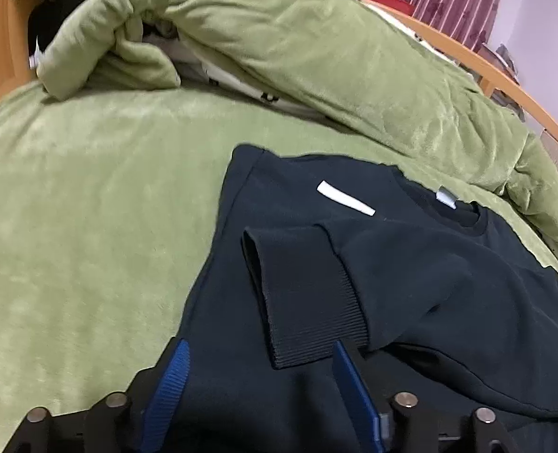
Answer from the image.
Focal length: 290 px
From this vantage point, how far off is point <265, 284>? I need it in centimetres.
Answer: Approximately 16.4 cm.
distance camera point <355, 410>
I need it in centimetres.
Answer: Its depth is about 7.8 cm.
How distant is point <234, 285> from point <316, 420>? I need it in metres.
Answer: Around 0.093 m.
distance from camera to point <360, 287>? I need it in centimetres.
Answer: 16.8 cm.
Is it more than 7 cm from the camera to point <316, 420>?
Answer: yes
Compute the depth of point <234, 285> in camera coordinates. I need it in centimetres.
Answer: I'd estimate 17.4 cm.
